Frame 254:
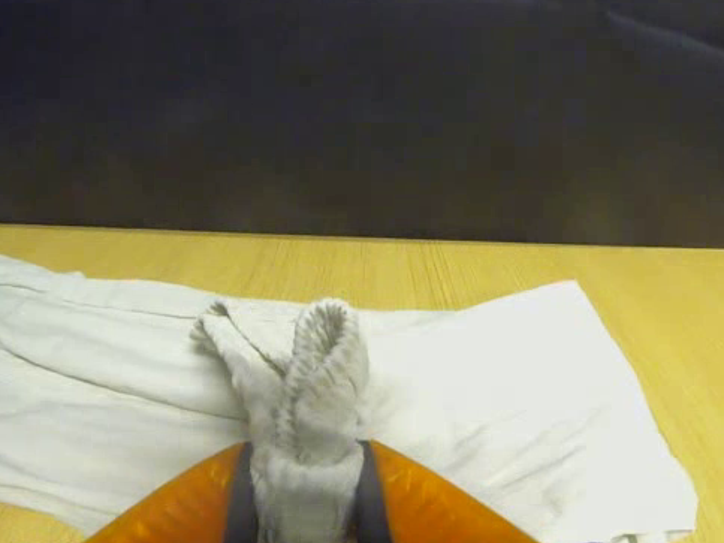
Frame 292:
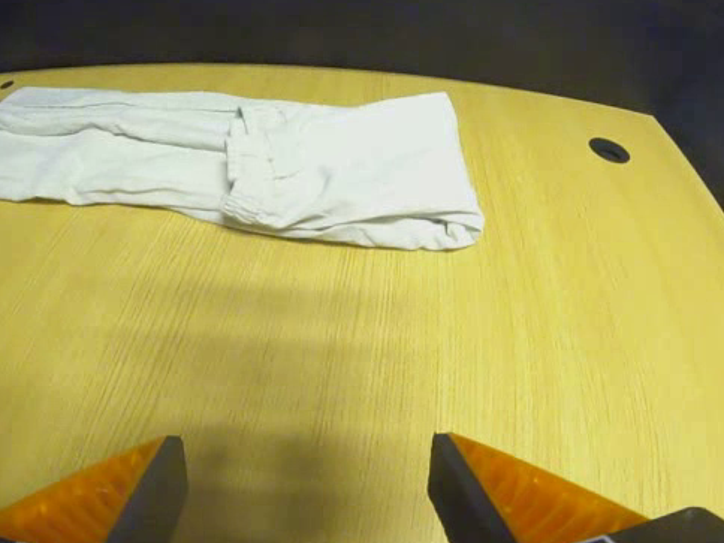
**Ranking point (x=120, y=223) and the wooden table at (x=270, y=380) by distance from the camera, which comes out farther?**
Point (x=120, y=223).

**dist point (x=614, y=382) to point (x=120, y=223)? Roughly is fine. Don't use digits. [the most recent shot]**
Forty-four centimetres.

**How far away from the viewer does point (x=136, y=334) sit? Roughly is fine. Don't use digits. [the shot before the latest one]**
Twenty-five centimetres.

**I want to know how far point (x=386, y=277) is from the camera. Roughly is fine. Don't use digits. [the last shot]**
Thirty-eight centimetres.

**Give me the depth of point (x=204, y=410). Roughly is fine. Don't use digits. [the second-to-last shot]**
Twenty-two centimetres.

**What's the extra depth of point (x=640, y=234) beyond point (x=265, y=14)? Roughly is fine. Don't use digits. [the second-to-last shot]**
Fifteen centimetres.

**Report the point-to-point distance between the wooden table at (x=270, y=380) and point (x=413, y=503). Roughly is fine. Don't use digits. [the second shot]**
Thirteen centimetres.

